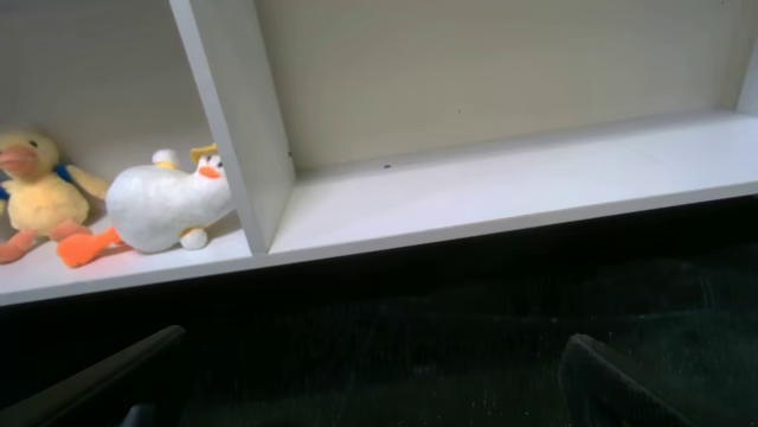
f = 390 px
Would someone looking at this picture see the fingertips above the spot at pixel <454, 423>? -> yes
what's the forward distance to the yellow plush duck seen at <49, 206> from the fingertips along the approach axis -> 272mm
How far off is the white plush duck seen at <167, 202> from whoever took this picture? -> 335mm
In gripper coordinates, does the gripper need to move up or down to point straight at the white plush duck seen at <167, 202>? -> down
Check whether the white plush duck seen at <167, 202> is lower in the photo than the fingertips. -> no
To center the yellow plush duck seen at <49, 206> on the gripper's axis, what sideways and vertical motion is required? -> 341mm to the left and 103mm down
